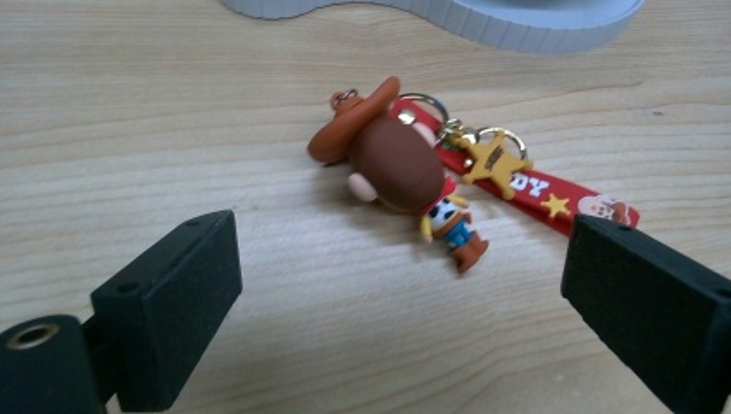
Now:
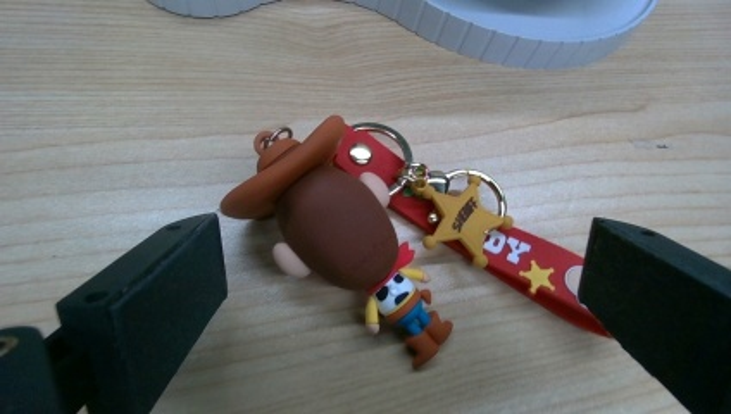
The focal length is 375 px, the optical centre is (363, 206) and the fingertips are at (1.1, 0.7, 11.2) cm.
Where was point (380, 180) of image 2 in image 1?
[428, 128]
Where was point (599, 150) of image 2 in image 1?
[603, 117]
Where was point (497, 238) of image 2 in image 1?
[521, 179]
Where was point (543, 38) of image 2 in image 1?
[551, 27]
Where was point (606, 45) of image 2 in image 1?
[604, 32]
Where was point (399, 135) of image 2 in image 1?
[437, 101]
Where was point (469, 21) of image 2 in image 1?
[488, 15]
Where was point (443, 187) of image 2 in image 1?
[475, 141]
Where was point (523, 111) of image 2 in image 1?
[536, 86]
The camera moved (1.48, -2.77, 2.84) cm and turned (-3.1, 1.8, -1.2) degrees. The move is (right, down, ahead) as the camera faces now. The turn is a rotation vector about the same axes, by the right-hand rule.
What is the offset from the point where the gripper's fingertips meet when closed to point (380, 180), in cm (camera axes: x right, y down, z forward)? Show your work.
In image 1: (428, 128)
Lens distortion: small
Without the rotation = (428, 128) rotated by (3.1, -1.8, 1.2) degrees = (419, 108)
Disparity in y = 108 - 180 = -72 px
Pixels from centre = 108 - 206 = -98 px
Depth = (focal length × move down - pixels from centre × move ahead) / disparity = (375 × (-2.77) - (-98) × 2.84) / (-72) = (-1038.75 - (-278.32)) / (-72) = -760.43 / (-72) = 10.6 cm
Right of the camera = (x - centre x) × depth / focal length = (380 - 363) × 10.6 / 375 = 0.5 cm
Down from the camera = (y - centre y) × depth / focal length = (180 - 206) × 10.6 / 375 = -0.7 cm
From the fingertips = (right, down, depth) - fingertips = (0.5, -0.7, 10.6) - (1.1, 0.7, 11.2) = (-0.6, -1.4, -0.6) cm
If I closed now, would that point be between the fingertips? maybe
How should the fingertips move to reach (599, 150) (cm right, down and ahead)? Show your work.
In image 1: (603, 117)
Lens distortion: small
Without the rotation = (603, 117) rotated by (3.1, -1.8, 1.2) degrees = (592, 102)
Disparity in y = 102 - 150 = -48 px
Pixels from centre = 102 - 206 = -104 px
Depth = (focal length × move down - pixels from centre × move ahead) / disparity = (375 × (-2.77) - (-104) × 2.84) / (-48) = (-1038.75 - (-295.36)) / (-48) = -743.39 / (-48) = 15.5 cm
Right of the camera = (x - centre x) × depth / focal length = (599 - 363) × 15.5 / 375 = 9.8 cm
Down from the camera = (y - centre y) × depth / focal length = (150 - 206) × 15.5 / 375 = -2.3 cm
From the fingertips = (right, down, depth) - fingertips = (9.8, -2.3, 15.5) - (1.1, 0.7, 11.2) = (8.7, -3.0, 4.3) cm
If I closed now, would that point be between the fingertips? no
